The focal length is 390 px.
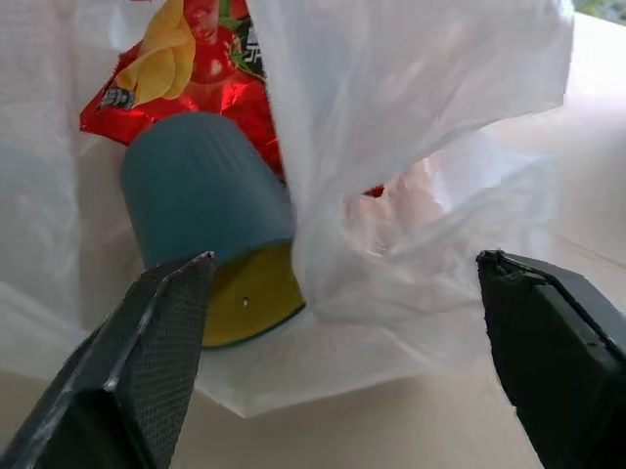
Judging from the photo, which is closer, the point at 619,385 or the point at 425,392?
the point at 619,385

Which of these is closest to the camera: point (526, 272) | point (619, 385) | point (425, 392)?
point (619, 385)

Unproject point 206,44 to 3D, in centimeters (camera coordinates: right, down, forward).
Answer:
(-4.7, -8.9, 17.9)

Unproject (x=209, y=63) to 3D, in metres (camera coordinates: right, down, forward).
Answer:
(-0.045, -0.081, 0.179)

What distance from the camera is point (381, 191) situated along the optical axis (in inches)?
6.86

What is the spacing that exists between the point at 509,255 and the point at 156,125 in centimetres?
13.9

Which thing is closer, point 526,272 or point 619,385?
point 619,385

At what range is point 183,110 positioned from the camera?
0.173 meters

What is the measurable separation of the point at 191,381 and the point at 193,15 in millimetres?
171

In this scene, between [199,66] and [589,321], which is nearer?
[589,321]

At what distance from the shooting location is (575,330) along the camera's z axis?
2.48 inches

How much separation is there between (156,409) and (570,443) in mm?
69

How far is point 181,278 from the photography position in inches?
3.09

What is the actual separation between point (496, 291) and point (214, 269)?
68mm

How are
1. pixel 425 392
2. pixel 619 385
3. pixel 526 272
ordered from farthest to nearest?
pixel 425 392 → pixel 526 272 → pixel 619 385

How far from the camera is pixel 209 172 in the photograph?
0.474 ft

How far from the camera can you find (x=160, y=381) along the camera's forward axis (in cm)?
6.6

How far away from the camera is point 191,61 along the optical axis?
179 mm

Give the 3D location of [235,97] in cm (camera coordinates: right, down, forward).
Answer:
(-3.3, -6.4, 17.8)

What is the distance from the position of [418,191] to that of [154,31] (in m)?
0.147

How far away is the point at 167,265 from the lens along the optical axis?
3.20 inches

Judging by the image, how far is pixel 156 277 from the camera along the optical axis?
0.244 feet
